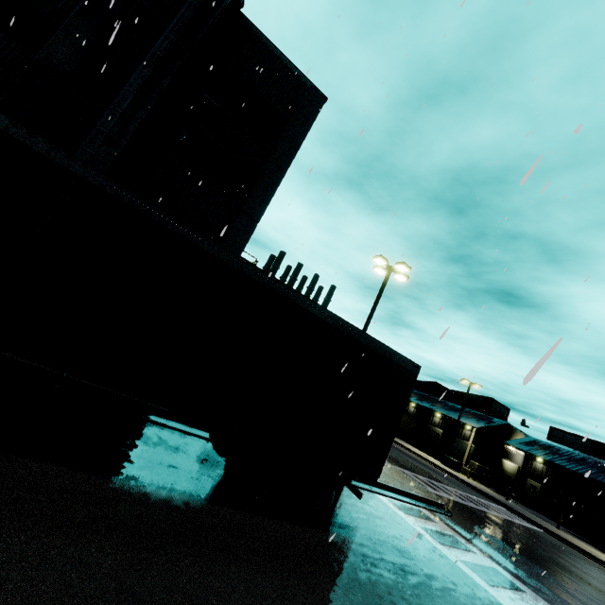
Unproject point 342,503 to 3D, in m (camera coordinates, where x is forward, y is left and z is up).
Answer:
(8.17, -1.09, -5.43)

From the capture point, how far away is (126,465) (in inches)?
201

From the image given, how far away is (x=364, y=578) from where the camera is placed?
5.19 meters

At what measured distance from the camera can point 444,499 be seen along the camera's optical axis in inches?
614

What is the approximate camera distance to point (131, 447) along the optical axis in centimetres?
578

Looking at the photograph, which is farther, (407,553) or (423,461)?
(423,461)

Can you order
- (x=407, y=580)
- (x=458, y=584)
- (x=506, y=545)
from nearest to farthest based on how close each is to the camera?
1. (x=407, y=580)
2. (x=458, y=584)
3. (x=506, y=545)

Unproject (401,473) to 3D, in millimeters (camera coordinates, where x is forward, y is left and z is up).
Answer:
(15461, -5049, -8721)

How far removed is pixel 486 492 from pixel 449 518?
19477mm

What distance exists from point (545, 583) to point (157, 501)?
1282 cm

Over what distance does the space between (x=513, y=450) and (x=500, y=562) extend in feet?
127

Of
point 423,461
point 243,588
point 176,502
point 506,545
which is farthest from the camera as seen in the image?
point 423,461

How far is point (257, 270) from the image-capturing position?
5676mm

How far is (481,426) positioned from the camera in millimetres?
36500

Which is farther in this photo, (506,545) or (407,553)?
(506,545)

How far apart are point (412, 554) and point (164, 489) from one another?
601 cm

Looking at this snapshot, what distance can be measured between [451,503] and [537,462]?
3500 cm

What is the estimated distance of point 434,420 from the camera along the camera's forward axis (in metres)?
47.2

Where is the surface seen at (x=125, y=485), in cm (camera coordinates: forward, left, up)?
(459, 269, -277)

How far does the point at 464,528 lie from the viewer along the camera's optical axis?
460 inches

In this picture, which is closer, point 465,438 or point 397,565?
point 397,565

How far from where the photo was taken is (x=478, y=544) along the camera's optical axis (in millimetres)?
10555

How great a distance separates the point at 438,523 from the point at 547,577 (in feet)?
13.8
